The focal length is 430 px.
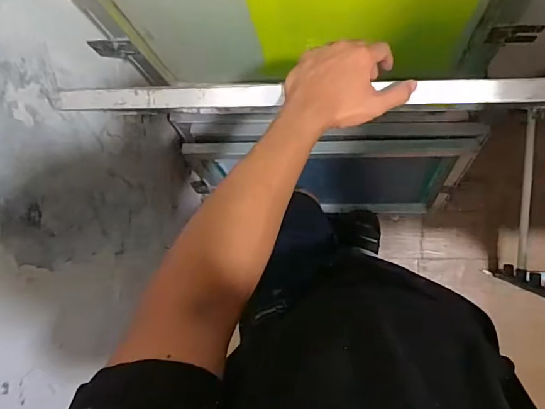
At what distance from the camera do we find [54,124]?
728 mm

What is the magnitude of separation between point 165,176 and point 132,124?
206 millimetres

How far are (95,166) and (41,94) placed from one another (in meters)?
0.183

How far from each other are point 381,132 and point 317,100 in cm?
60.1

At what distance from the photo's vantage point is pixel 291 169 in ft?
1.323

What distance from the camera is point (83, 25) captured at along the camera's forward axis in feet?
2.530

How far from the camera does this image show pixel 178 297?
313 millimetres

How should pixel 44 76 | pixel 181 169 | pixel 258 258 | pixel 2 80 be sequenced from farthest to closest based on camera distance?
pixel 181 169 → pixel 44 76 → pixel 2 80 → pixel 258 258

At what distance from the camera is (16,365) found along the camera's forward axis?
63.7 cm

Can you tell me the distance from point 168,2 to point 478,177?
3.273 feet

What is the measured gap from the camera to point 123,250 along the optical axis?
931 millimetres

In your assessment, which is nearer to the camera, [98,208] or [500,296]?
[98,208]

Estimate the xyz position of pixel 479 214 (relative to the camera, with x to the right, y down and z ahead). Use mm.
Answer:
(644, 32, 1293)

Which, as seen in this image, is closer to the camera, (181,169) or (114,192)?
(114,192)

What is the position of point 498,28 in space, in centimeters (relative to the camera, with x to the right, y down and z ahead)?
(35.6, -27.8, 65.0)

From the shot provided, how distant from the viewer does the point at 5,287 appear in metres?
0.615

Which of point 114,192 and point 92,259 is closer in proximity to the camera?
point 92,259

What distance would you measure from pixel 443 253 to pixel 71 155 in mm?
1093

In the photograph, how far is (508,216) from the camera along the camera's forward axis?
1.251m

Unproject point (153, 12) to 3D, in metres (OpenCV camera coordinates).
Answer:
(-0.215, -0.346, 0.780)

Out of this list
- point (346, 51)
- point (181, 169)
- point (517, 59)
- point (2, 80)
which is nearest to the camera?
point (346, 51)

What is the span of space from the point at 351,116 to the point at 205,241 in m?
0.215

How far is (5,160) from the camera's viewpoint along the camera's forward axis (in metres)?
0.625
